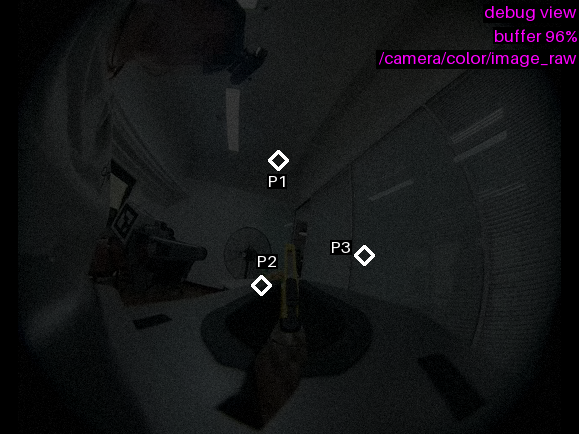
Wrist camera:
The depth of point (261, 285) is 0.3 ft.
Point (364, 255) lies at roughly 3.5 ft from the camera.
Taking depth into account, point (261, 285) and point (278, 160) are 11.5 ft apart.
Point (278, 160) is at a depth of 10.6 ft.
